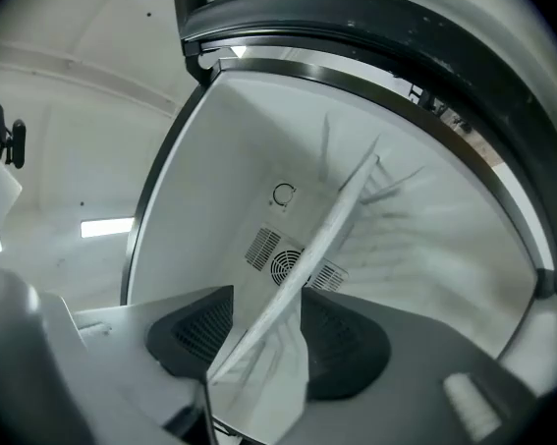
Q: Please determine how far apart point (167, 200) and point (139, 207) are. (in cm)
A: 3.4
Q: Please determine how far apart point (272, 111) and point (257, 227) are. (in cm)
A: 22.7
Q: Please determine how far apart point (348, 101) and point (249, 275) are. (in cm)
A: 33.0
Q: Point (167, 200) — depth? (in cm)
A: 12.9
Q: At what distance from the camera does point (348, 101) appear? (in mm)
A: 75
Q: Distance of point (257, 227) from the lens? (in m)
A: 0.313
